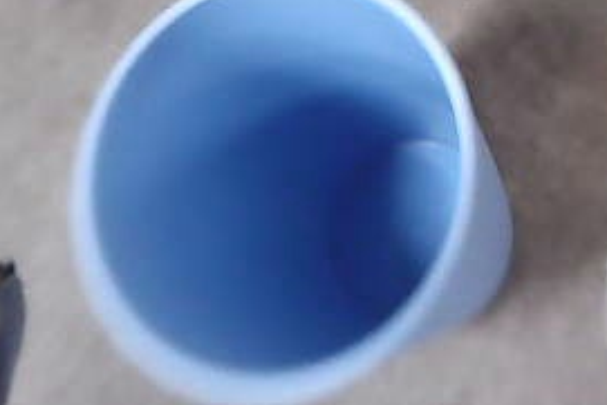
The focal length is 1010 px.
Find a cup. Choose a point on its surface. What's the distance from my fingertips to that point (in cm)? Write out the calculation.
Where the fingertips would meet: at (335, 289), depth ≈ 13.4 cm
Cup: at (290, 211), depth ≈ 27.7 cm
Forward = object depth − fingertip depth = 27.7 − 13.4 = 14.3 cm
Right of the fingertips ≈ -1.3 cm
Down from the fingertips ≈ 0.6 cm
Total distance = √(forward² + right² + down²) = √(14.3² + (-1.3)² + 0.6²) = 14.4 cm
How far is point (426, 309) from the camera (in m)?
0.181
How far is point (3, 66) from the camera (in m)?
0.356
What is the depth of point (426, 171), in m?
0.291
